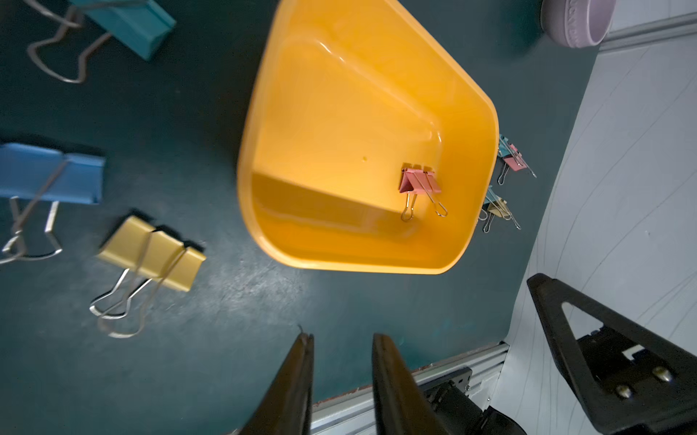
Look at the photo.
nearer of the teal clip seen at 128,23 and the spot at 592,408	the teal clip seen at 128,23
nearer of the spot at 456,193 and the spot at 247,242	the spot at 247,242
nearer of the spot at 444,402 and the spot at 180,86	the spot at 180,86
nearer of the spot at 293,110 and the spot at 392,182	the spot at 293,110
